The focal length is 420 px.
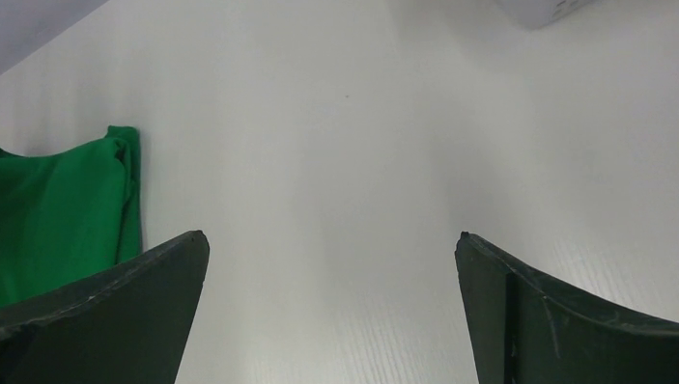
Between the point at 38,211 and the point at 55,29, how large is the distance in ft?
0.86

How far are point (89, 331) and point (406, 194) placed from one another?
24.8 centimetres

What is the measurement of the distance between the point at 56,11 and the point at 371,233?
1.693 ft

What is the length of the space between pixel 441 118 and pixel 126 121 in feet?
1.13

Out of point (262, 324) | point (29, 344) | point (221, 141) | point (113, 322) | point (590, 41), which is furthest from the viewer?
point (221, 141)

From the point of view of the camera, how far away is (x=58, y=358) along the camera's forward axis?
7.5 cm

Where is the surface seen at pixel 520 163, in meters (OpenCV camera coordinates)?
(0.123, -0.019, 0.280)

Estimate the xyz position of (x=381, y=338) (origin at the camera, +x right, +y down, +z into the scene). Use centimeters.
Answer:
(3.0, 10.4, 29.4)

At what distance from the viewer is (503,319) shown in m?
0.10

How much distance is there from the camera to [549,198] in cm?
26.8

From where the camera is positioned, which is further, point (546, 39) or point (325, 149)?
point (325, 149)

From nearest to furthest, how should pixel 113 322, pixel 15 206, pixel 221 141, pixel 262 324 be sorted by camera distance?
1. pixel 113 322
2. pixel 262 324
3. pixel 221 141
4. pixel 15 206

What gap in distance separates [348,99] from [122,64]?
302 millimetres

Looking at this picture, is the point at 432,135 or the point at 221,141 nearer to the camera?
the point at 432,135

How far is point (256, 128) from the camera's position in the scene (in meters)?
0.38

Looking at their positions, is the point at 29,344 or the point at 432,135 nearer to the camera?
the point at 29,344

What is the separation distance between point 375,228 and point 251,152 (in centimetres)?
13.8

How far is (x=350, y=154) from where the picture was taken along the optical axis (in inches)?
13.15

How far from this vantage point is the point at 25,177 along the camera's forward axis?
1.522 ft

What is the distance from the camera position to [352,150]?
0.34 m

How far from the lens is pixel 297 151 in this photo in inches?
14.00

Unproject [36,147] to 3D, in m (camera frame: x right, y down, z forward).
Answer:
(-0.379, -0.056, 0.517)

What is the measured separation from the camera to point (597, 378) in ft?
0.20
